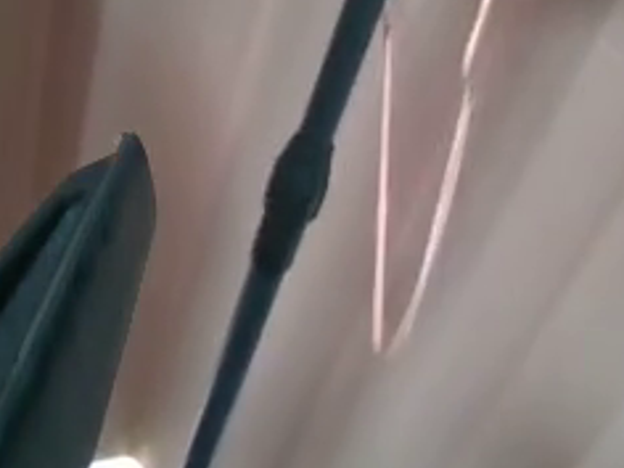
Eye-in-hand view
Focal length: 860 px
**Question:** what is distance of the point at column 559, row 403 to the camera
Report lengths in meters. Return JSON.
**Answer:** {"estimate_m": 0.909}

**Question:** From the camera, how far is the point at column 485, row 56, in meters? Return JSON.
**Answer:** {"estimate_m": 0.711}

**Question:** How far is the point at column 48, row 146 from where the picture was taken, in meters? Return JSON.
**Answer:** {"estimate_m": 0.932}

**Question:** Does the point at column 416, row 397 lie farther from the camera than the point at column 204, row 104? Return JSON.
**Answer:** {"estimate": true}

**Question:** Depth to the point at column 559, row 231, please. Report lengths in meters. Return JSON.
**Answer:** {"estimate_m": 0.784}

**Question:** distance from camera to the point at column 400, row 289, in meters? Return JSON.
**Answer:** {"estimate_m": 0.888}

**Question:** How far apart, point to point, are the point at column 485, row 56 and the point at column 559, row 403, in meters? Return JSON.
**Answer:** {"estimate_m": 0.404}

